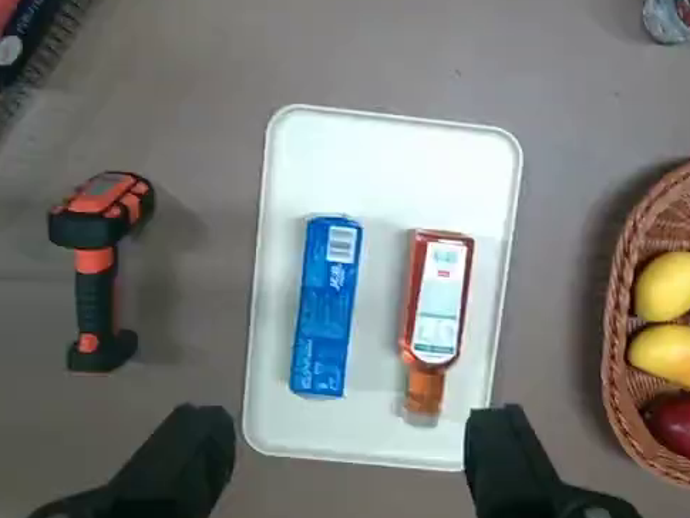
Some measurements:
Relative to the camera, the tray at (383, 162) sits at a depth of 57.2 cm.
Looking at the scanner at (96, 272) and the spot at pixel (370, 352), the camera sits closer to the scanner at (96, 272).
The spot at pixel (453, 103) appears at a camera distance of 56.0 cm.
